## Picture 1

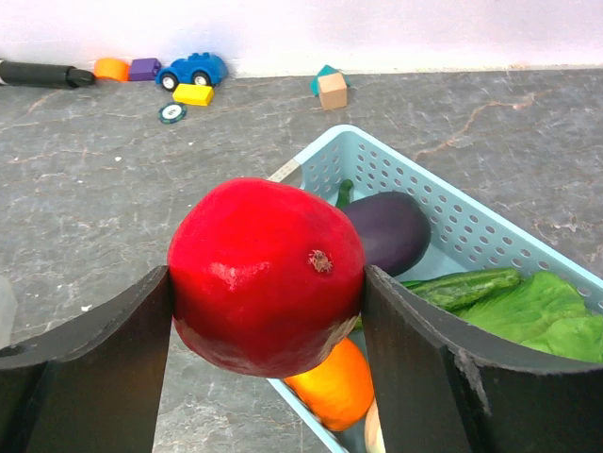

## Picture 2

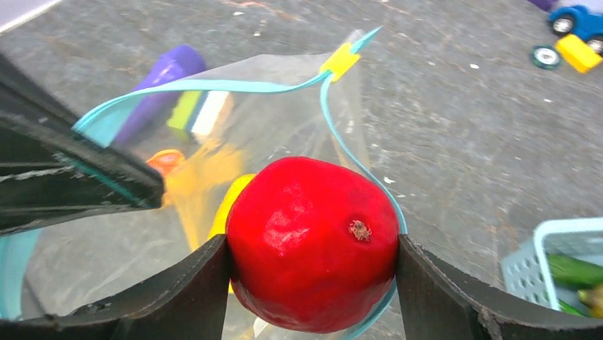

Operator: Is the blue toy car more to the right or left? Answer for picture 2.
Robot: right
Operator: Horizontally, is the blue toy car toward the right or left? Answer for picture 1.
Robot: left
